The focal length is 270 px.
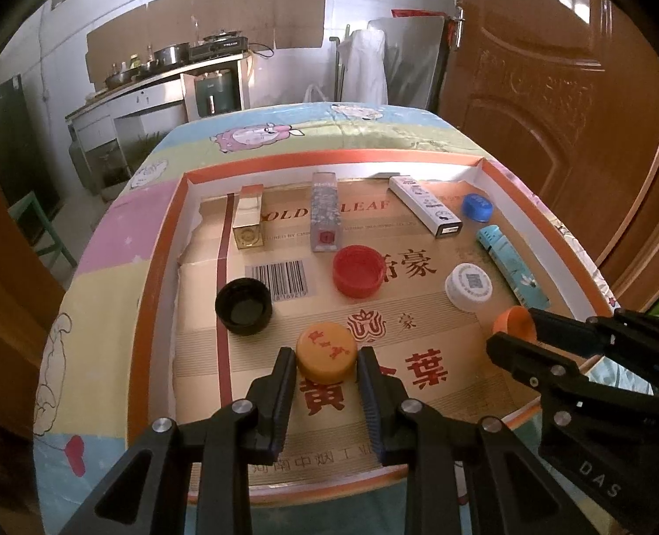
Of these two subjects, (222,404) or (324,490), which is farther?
(222,404)

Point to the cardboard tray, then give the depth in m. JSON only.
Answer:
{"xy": [164, 252], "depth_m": 0.147}

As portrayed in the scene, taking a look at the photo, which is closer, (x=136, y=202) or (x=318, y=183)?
(x=318, y=183)

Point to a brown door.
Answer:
(562, 110)

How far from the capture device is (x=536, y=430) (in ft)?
0.315

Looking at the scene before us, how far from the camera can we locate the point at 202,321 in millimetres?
137

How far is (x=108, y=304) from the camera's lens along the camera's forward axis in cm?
14.2

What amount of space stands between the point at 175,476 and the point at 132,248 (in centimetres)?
19.6

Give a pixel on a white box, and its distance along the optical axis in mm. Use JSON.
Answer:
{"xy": [424, 206], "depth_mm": 194}

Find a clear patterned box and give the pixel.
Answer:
(324, 218)

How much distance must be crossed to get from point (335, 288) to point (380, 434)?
0.095 meters

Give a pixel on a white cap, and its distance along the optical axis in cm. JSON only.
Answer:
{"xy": [468, 286], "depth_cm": 14.4}

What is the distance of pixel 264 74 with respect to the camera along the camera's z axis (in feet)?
4.821

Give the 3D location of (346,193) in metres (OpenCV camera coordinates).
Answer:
(0.014, -0.064, 0.225)

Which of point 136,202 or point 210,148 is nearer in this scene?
point 136,202

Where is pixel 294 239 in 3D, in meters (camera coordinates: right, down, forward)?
(-0.024, -0.019, 0.181)

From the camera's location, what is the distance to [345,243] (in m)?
0.179

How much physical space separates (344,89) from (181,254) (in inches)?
55.70

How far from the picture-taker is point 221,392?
11.3 cm

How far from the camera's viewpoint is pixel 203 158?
0.290 m

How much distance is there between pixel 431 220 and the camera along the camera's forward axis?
187mm

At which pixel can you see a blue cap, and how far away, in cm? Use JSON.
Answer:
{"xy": [476, 208], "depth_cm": 20.6}

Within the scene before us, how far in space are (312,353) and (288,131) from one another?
12.69 inches
